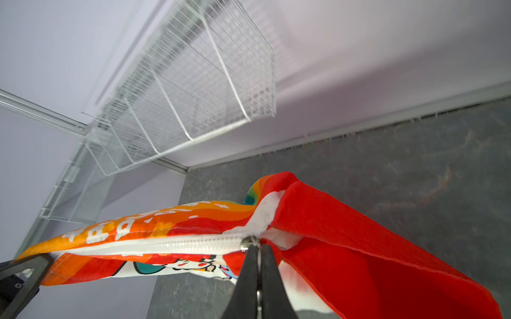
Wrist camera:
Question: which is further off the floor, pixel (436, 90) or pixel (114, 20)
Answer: Pixel (114, 20)

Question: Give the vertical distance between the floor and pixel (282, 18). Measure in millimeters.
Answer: Approximately 284 millimeters

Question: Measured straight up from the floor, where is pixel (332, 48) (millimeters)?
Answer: Approximately 199 millimeters

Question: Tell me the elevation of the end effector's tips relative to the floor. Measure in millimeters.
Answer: Approximately 330 millimeters

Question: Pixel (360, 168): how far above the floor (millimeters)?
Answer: Approximately 0 millimeters

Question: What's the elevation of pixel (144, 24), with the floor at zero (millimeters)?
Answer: Approximately 409 millimeters

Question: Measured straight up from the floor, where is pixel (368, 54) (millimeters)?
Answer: Approximately 160 millimeters

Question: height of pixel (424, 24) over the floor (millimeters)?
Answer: Approximately 168 millimeters

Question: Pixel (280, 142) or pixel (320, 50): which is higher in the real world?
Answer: Pixel (320, 50)

